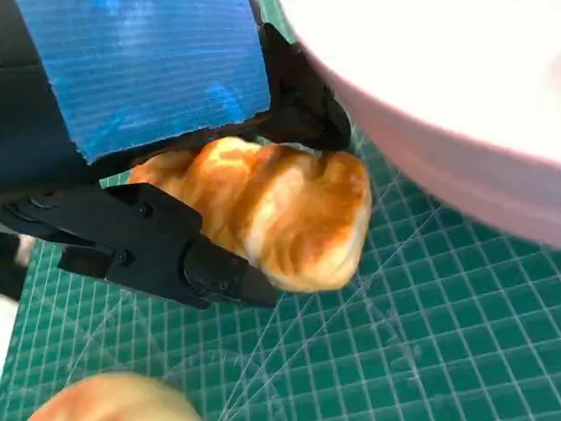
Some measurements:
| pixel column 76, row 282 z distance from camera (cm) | 20.4 |
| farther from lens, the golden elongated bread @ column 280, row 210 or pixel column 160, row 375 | pixel column 160, row 375 |
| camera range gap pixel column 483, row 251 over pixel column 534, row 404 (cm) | 2.6 |
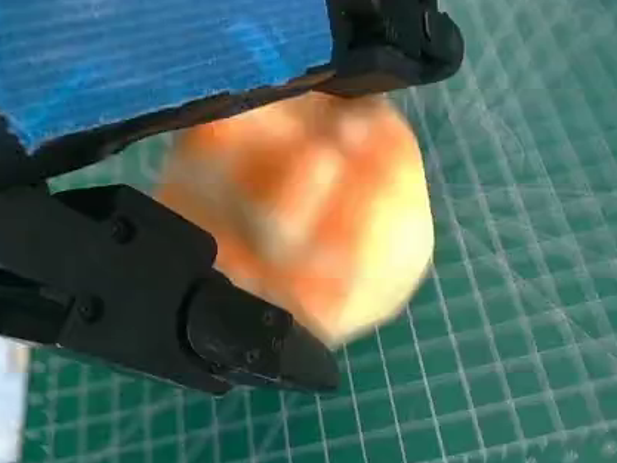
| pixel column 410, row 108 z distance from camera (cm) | 18.4 |
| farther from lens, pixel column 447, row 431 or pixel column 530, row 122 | pixel column 530, row 122 |
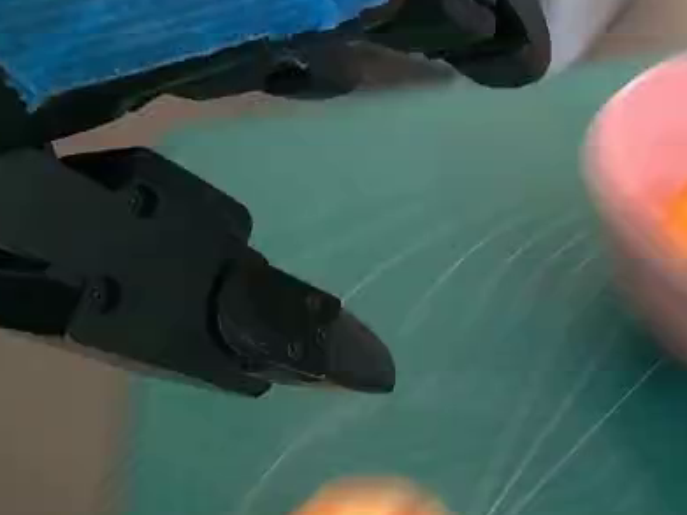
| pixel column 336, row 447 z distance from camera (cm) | 31.9 |
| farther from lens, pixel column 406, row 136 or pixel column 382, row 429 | pixel column 406, row 136 |
